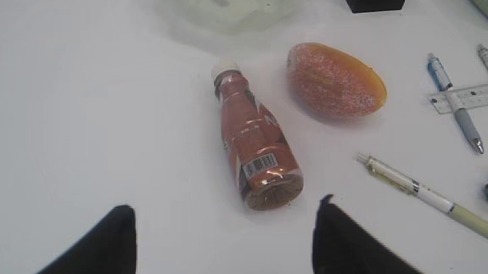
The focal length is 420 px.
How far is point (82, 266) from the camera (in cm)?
8.5
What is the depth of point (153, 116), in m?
0.452
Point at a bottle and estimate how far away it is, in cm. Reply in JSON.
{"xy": [256, 139], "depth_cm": 36.8}
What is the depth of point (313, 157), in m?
0.424
